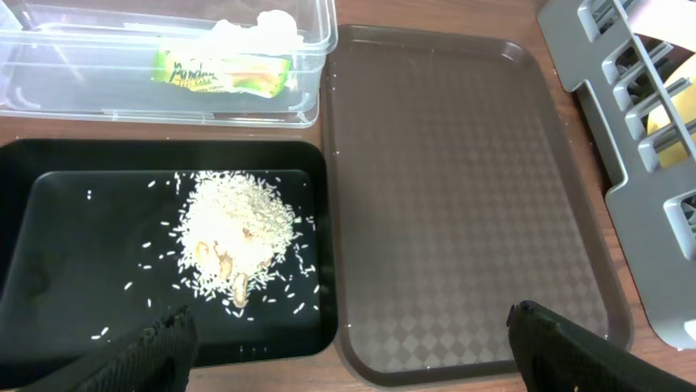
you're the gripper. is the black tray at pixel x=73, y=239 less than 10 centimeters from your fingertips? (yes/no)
no
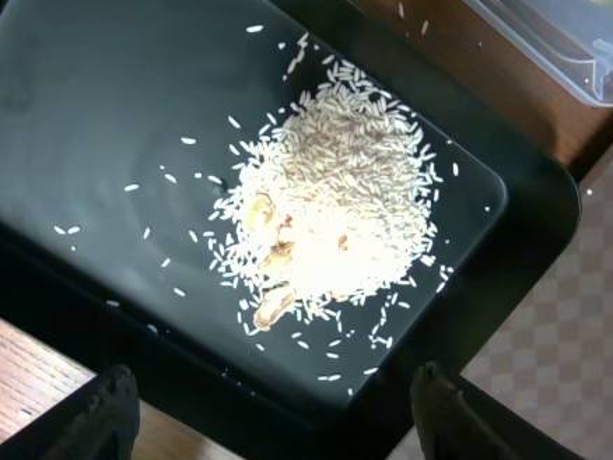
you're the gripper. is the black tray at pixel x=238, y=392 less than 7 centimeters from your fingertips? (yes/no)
no
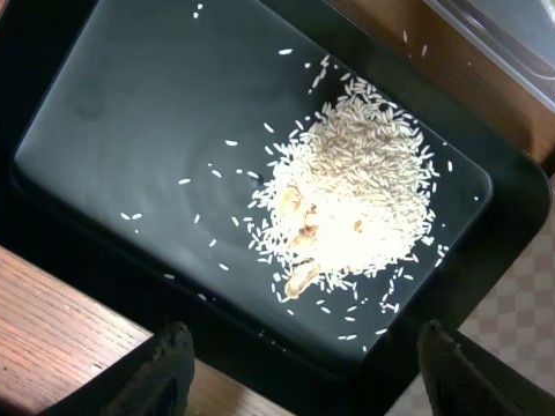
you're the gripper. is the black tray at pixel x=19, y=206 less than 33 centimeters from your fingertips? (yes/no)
yes
